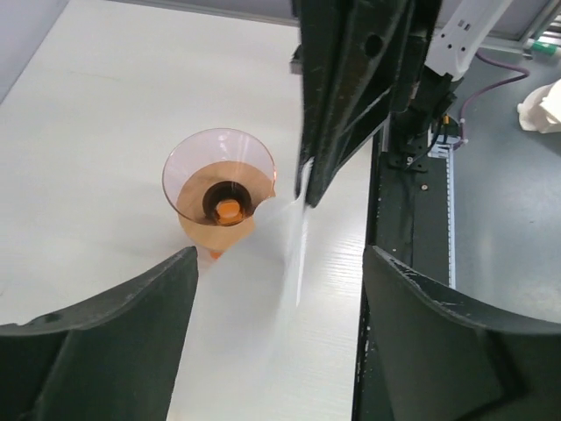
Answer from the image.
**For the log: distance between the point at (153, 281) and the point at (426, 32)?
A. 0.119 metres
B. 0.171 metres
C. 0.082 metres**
B.

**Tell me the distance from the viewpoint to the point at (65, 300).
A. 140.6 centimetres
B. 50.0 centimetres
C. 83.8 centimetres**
B.

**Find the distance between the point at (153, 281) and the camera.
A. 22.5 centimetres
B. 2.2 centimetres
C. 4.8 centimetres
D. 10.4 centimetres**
D.

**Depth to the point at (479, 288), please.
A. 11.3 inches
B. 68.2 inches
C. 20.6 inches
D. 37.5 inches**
C.

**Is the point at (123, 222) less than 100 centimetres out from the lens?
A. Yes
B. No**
A.

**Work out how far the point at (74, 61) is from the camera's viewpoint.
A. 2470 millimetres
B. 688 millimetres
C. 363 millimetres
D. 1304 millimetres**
B.

